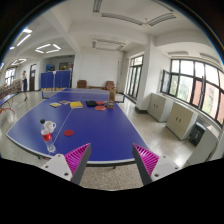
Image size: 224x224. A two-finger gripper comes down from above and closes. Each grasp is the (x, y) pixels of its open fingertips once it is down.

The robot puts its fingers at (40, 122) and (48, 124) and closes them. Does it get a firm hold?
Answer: Yes

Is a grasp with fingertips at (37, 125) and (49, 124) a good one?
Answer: Yes

